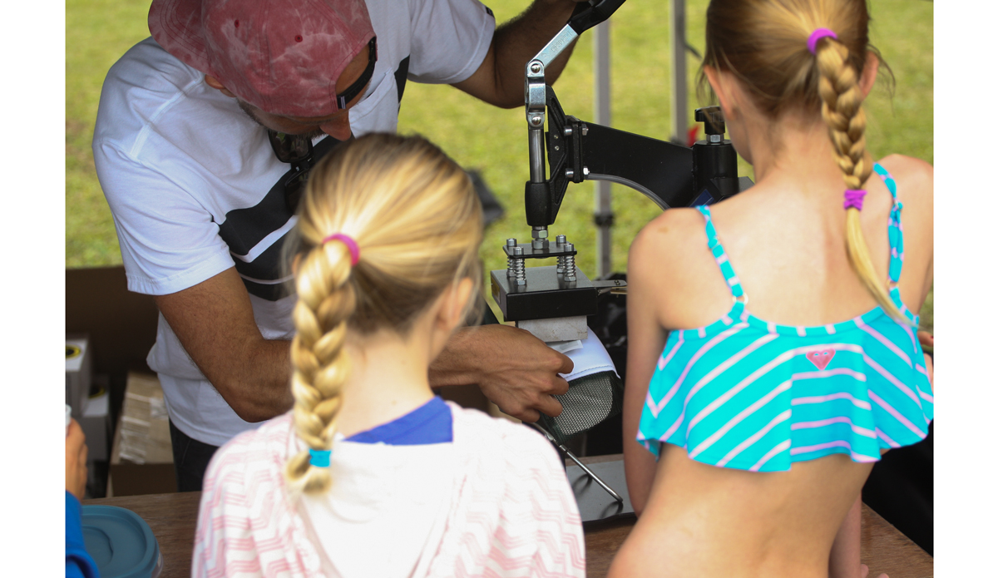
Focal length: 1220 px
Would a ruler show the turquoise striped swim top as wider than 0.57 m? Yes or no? No.
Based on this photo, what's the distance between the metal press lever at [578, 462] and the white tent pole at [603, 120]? Around 1.68 m.
